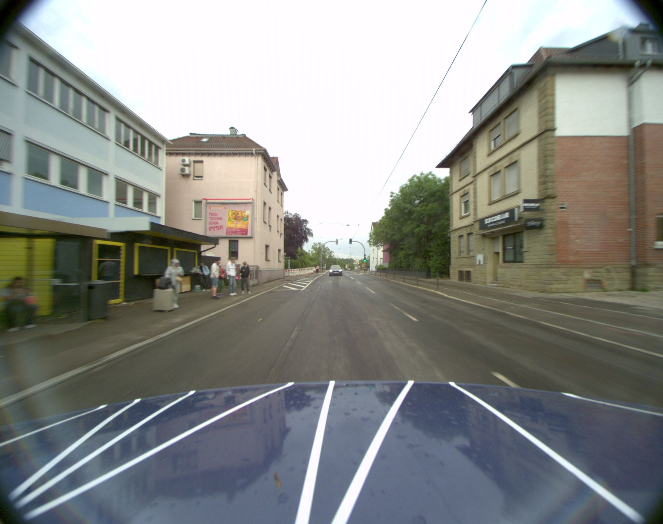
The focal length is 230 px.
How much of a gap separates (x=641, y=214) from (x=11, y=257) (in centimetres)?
2350

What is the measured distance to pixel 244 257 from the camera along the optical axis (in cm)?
1836

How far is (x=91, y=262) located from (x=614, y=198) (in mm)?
21534

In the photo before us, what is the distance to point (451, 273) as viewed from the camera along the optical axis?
20915 millimetres

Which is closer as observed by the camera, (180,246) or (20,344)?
(20,344)

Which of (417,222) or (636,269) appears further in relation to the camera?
(417,222)

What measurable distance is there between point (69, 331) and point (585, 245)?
19.3 metres

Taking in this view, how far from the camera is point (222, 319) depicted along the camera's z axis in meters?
7.49

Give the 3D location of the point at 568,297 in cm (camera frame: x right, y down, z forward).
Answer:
(1044, 146, 1031)

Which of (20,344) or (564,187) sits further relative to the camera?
(564,187)

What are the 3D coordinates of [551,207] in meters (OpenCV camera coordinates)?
(10.32, -2.67, 10.98)

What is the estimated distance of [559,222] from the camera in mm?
11008

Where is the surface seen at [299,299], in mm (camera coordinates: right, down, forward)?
(-1562, 1654, 10938)

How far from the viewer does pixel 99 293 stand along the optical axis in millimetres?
6102

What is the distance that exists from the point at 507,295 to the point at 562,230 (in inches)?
155

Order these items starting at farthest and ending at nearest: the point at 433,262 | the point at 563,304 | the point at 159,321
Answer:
the point at 433,262 → the point at 563,304 → the point at 159,321

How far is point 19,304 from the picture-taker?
213 inches

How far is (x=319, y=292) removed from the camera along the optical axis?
13.9m

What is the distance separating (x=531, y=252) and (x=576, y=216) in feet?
7.62

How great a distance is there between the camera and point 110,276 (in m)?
8.51

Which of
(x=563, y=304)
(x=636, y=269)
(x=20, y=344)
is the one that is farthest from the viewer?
(x=636, y=269)

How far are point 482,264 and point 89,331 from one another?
62.9 ft

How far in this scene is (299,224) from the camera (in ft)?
133
